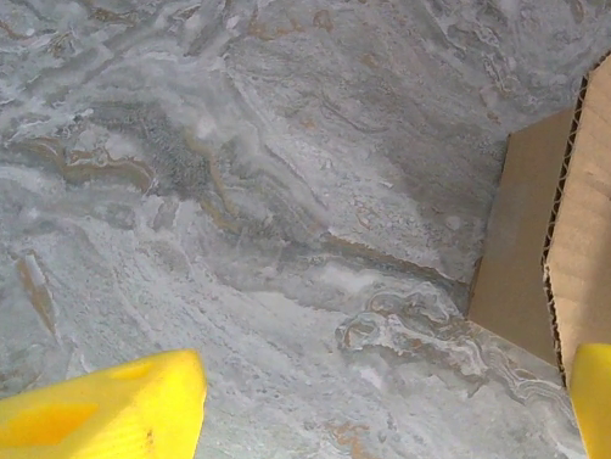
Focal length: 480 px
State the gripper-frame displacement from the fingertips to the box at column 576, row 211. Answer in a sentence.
To touch the box, the robot must shift its gripper 5.5cm to the right, 0.8cm up and 5.2cm forward.

